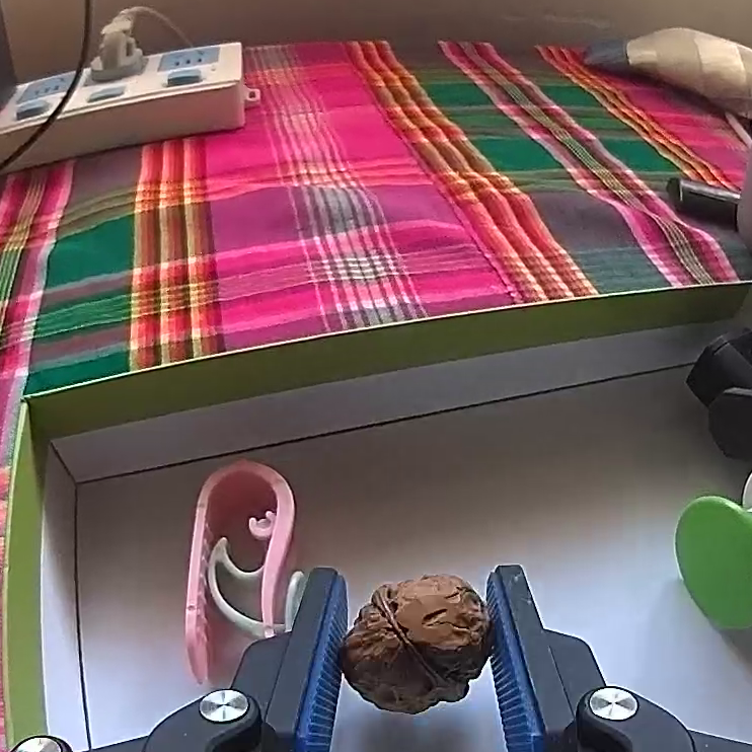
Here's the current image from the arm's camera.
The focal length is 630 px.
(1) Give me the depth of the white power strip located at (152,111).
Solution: 25.6 centimetres
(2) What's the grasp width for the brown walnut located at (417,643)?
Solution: 2.4 centimetres
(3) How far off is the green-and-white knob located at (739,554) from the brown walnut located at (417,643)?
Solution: 7.6 centimetres
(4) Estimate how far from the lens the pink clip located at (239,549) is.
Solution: 13.0 centimetres
